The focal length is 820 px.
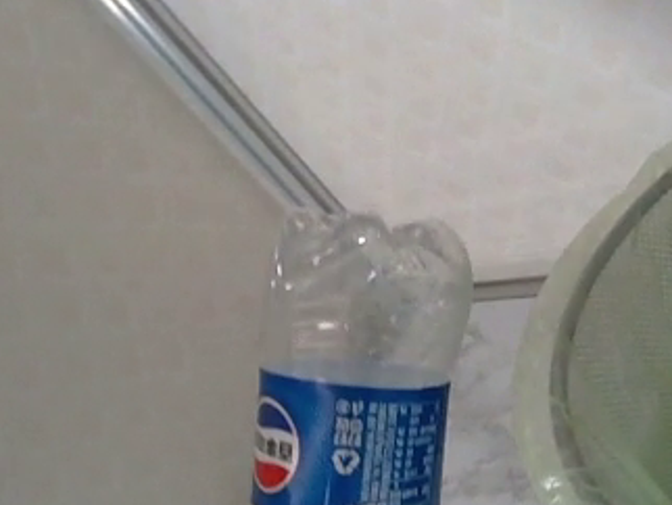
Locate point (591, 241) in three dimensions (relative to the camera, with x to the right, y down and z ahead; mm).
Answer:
(120, -5, 381)

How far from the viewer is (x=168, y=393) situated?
82.3 centimetres

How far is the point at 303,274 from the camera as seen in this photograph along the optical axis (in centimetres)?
23.2

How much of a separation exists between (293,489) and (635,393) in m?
0.215

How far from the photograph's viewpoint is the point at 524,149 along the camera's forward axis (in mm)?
741

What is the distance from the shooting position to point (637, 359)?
1.238 feet

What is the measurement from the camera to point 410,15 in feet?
2.252

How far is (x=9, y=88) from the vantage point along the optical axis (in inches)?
30.01

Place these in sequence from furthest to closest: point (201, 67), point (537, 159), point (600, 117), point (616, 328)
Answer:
1. point (201, 67)
2. point (537, 159)
3. point (600, 117)
4. point (616, 328)

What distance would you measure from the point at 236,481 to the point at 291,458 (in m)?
0.672

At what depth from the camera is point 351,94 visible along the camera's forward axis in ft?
2.630

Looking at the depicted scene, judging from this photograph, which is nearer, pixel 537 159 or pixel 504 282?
pixel 537 159

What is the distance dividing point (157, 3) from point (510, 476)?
1.834 ft

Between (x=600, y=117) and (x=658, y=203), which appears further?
(x=600, y=117)

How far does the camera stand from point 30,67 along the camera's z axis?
0.777 metres

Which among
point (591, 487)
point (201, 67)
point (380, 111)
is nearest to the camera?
point (591, 487)

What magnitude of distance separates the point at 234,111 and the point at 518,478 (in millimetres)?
477

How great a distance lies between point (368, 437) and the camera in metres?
0.219

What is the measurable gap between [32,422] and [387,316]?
0.593m

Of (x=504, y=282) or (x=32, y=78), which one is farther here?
(x=504, y=282)

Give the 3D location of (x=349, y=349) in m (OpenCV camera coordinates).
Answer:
(0.004, 0.027, 0.222)

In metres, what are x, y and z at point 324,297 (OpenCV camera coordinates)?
(-0.003, 0.013, 0.227)

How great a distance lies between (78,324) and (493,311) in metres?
0.416
